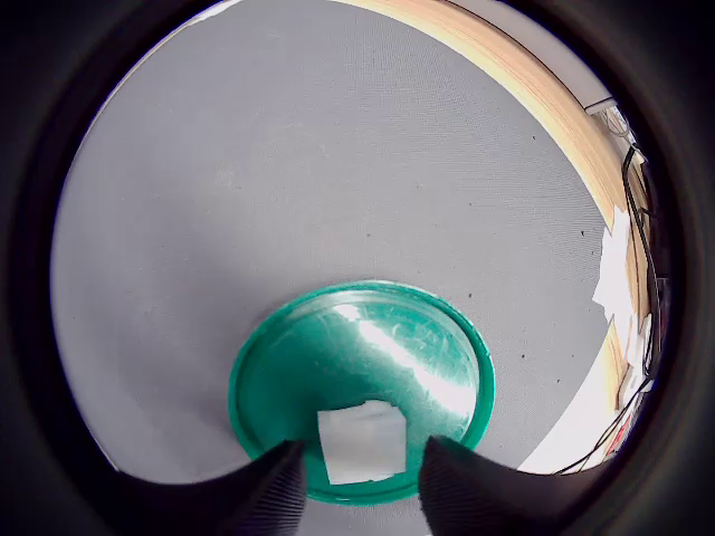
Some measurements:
sensor-to-white terminal located at (362, 442) distance (millimeters):
87
measured depth of the green lid located at (336, 357) (millimeters):
88
measured depth of the surface at (167, 347) (millimeters):
85
range the green lid located at (336, 357) to the white terminal located at (362, 442) (millimeters):
30
the surface at (356, 295) distance from the surface at (249, 294) (millimeters):
32
distance from camera to the surface at (566, 260) (millimeters):
102
Distance (the surface at (590, 316), the surface at (167, 347)) (millimeters):
178
sensor-to-surface at (489, 136) distance (millimeters):
98
